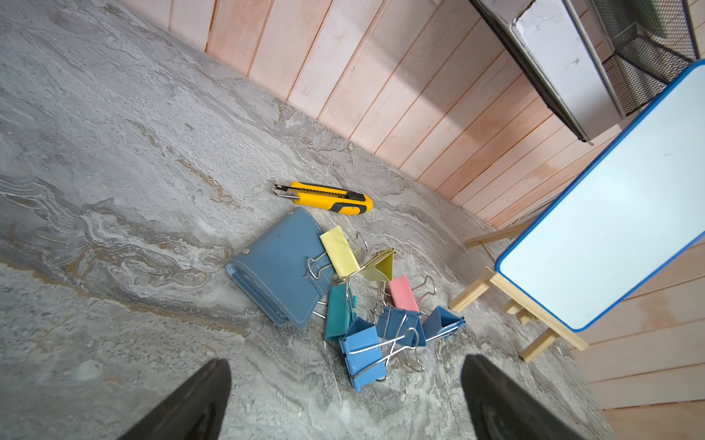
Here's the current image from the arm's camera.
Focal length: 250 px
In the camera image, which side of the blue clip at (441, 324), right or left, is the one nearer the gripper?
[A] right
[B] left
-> [B] left
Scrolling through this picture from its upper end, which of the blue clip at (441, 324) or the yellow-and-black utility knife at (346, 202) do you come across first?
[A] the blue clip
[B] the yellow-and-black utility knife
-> [B] the yellow-and-black utility knife
